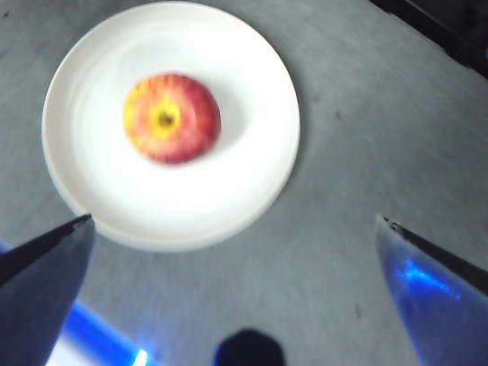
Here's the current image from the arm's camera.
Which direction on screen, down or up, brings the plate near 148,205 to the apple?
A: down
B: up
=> B
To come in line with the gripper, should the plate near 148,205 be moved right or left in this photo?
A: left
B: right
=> B
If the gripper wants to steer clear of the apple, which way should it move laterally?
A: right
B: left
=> A
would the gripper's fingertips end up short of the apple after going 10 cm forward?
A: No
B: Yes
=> B
